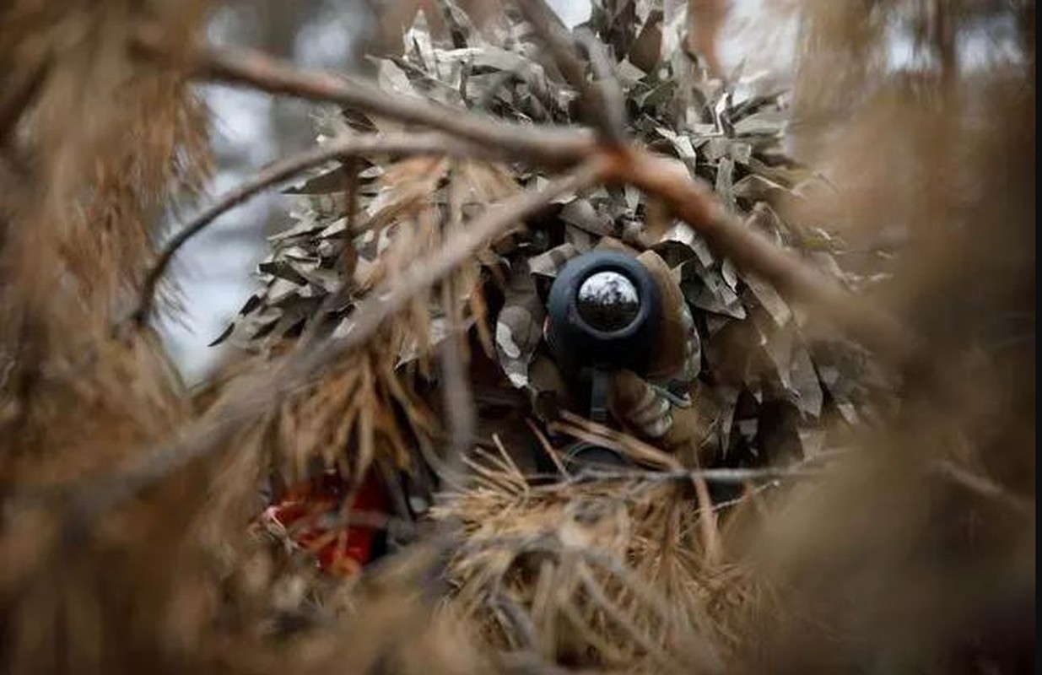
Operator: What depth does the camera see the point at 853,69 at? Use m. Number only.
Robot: 0.791
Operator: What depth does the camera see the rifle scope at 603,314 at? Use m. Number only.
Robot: 1.081
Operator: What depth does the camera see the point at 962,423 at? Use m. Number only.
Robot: 0.723
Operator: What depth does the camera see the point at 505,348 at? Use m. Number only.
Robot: 1.111
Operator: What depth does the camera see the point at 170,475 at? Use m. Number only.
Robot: 0.711
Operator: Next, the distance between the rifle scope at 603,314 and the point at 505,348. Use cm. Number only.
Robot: 6.3
